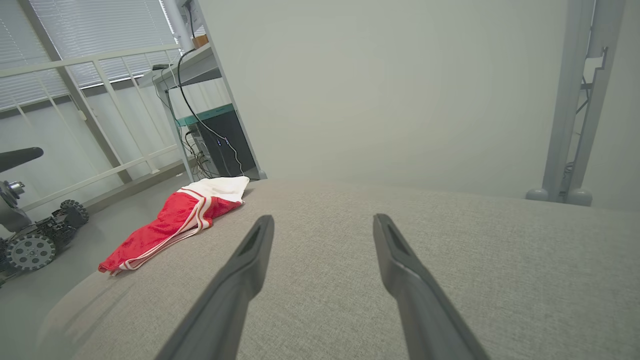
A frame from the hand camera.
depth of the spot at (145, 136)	82.5 inches
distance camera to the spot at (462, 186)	23.7 inches
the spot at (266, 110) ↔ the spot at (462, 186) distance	26.5 inches
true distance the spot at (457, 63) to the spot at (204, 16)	33.6 inches
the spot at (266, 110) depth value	35.3 inches
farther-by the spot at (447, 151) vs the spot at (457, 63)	3.6 inches
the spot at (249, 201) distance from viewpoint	19.1 inches
